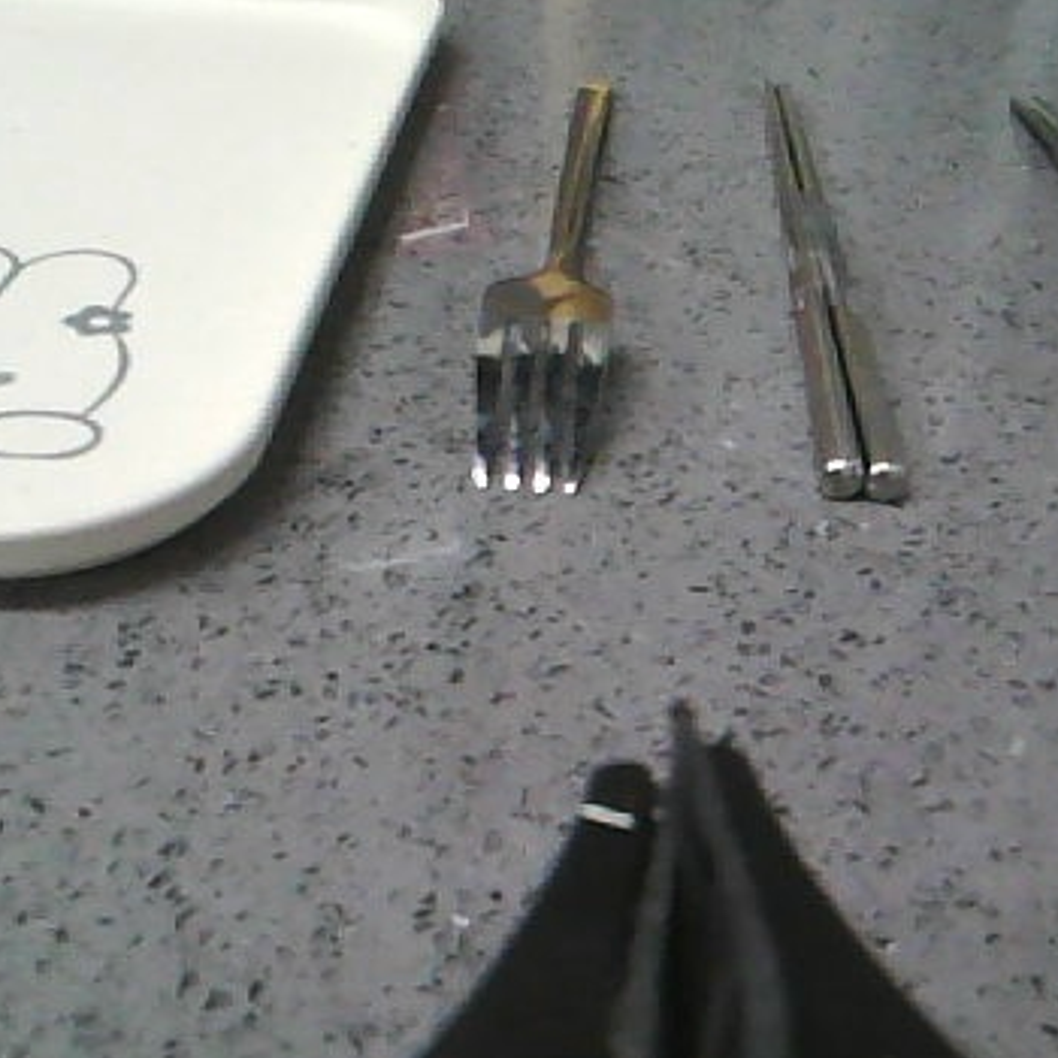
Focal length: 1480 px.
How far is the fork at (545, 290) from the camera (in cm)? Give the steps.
True span ~ 2.0 cm
Endpoints: (488, 290), (600, 290)
Apparent span = 600 - 488 = 112 px
Depth = focal length * true span / apparent span = 1480 * 2.0 / 112 = 26.4 cm
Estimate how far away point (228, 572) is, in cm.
21.8
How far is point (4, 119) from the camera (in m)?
0.343
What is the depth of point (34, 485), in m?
0.230
